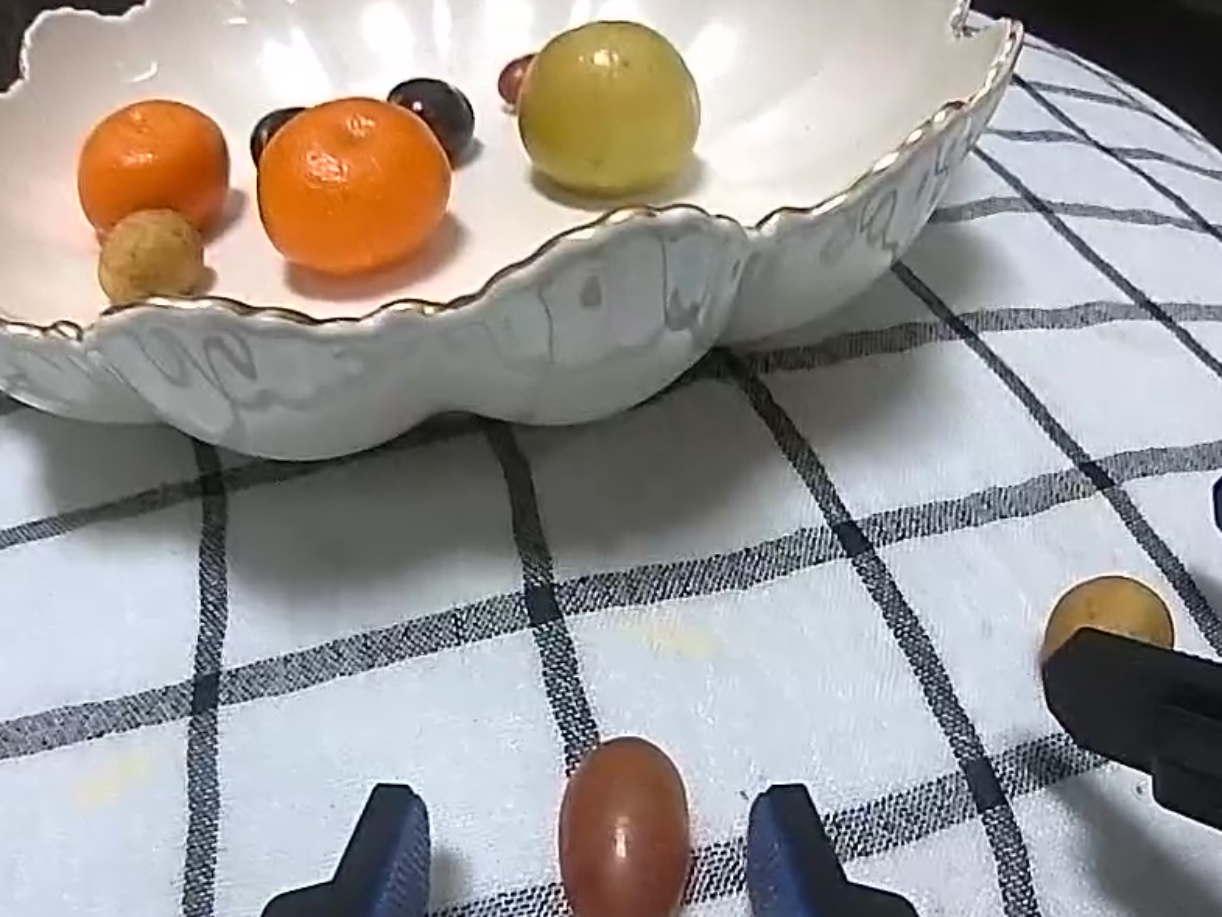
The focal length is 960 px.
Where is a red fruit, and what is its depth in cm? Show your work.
Pixel: (626, 858)
Edge pixels: (558, 843), (693, 843)
Size in pixels = 693 - 558 = 135 px
Real size ~ 1.8 cm
Distance = focal length * real size / size in pixels = 960 * 1.8 / 135 = 12.8 cm
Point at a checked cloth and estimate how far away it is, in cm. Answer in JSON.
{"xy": [101, 692], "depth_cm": 15.8}
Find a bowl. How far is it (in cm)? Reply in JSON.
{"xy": [444, 380], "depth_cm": 14.3}
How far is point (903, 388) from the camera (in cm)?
20.1
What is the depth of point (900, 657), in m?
0.157
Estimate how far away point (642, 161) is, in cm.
22.9
